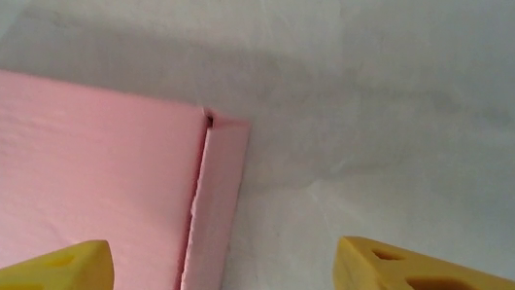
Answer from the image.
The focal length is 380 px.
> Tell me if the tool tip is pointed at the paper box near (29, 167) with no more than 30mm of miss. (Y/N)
N
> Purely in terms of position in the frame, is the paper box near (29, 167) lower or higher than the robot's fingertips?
higher
